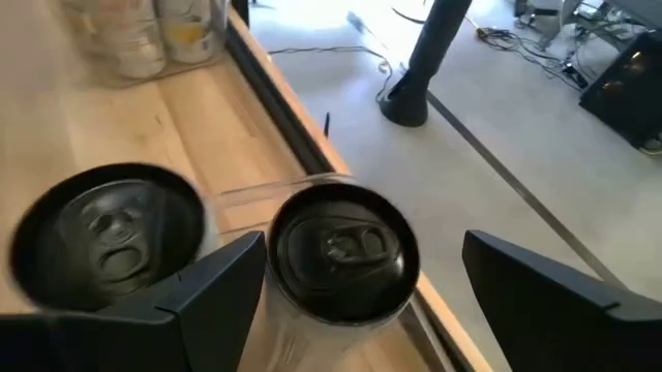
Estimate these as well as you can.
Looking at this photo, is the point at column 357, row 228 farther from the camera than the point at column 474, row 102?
no
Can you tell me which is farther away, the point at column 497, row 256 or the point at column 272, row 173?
point at column 272, row 173
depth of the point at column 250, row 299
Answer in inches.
3.6
